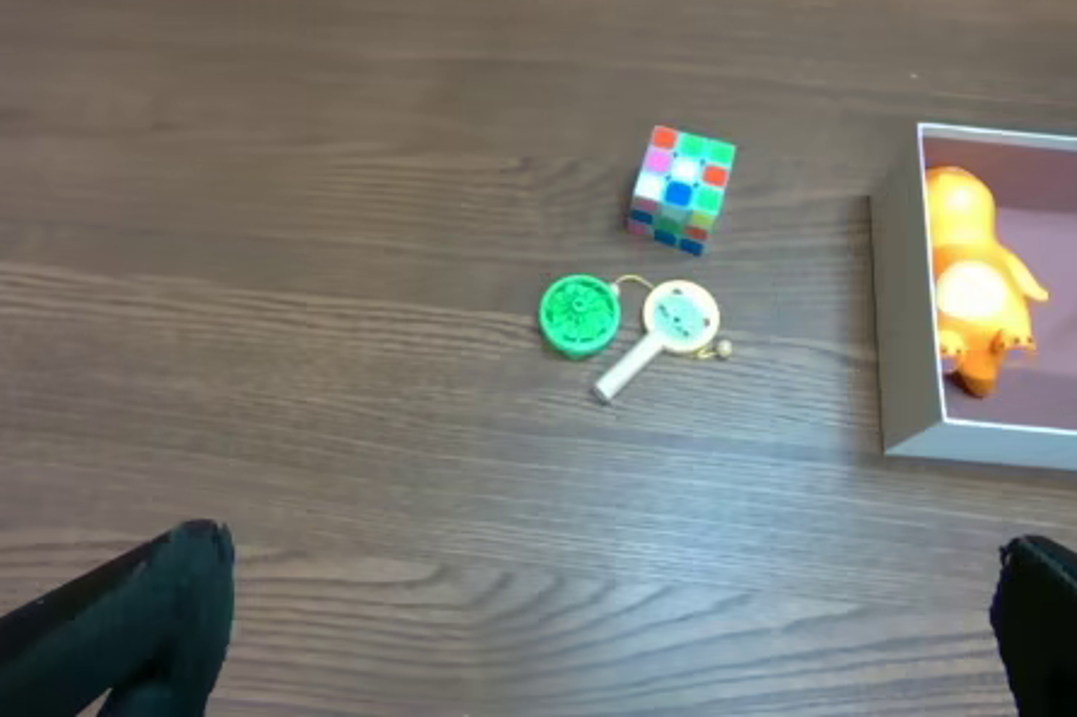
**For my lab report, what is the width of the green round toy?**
I'd put it at 5.1 centimeters.

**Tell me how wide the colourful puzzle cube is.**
5.7 centimeters wide.

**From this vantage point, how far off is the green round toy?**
50.6 centimeters, roughly.

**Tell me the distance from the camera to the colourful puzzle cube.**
I'd estimate 51.1 centimeters.

